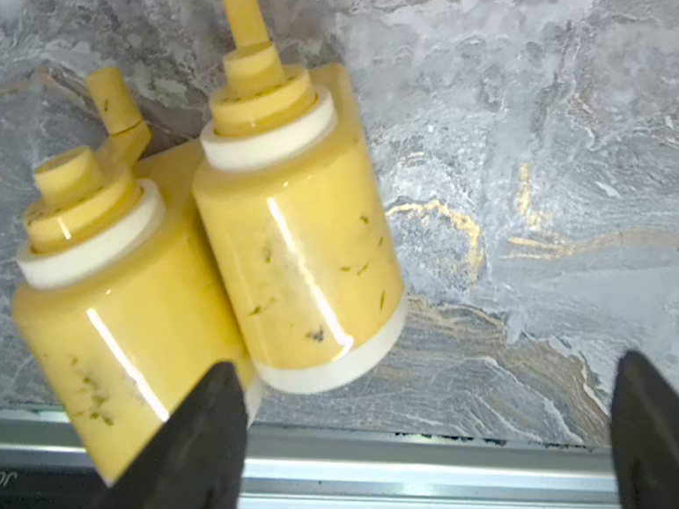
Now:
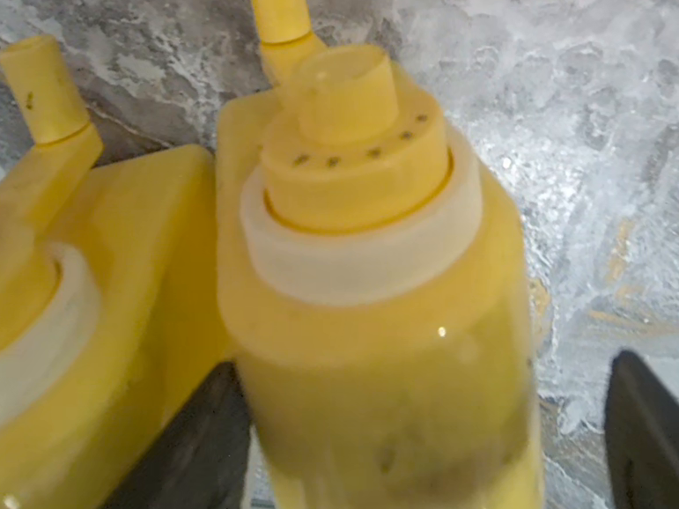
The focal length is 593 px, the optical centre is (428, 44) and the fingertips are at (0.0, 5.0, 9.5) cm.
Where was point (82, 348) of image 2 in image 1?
[155, 228]
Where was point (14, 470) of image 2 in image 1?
[122, 283]
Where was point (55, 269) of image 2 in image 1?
[140, 189]
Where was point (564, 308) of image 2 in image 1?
[491, 237]
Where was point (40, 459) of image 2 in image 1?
[138, 274]
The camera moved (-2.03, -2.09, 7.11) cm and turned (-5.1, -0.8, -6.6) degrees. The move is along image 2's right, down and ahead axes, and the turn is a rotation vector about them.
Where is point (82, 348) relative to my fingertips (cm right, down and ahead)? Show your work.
Same point in image 1: (155, 228)
Lens distortion: small
Corrected for the turn = (155, 228) rotated by (5.1, 0.8, 6.6) degrees = (155, 140)
Disparity in y = 140 − 348 = -208 px
Pixels from centre = 140 − 44 = 96 px
Depth = (focal length × move down − pixels from centre × move ahead) ÷ disparity = (593 × (-2.09) − 96 × 7.11) ÷ (-208) = (-1239.37 − 682.56) ÷ (-208) = -1921.93 ÷ (-208) = 9.2 cm
Right of the camera ≈ -5.4 cm
Down from the camera ≈ 4.4 cm
From the fingertips = (right, down, depth) − fingertips = (-5.4, 4.4, 9.2) − (0.0, 5.0, 9.5) = (-5.4, -0.6, -0.3) cm
Is that point where the fingertips would close? no
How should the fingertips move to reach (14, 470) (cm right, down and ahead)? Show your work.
Same point in image 1: (122, 283)
Lens distortion: small
Corrected for the turn = (122, 283) rotated by (5.1, 0.8, 6.6) degrees = (119, 188)
Disparity in y = 188 − 470 = -282 px
Pixels from centre = 188 − 44 = 144 px
Depth = (focal length × move down − pixels from centre × move ahead) ÷ disparity = (593 × (-2.09) − 144 × 7.11) ÷ (-282) = (-1239.37 − 1023.84) ÷ (-282) = -2263.21 ÷ (-282) = 8.0 cm
Right of the camera ≈ -5.6 cm
Down from the camera ≈ 5.4 cm
From the fingertips = (right, down, depth) − fingertips = (-5.6, 5.4, 8.0) − (0.0, 5.0, 9.5) = (-5.6, 0.4, -1.5) cm
Is that point where the fingertips would close? no
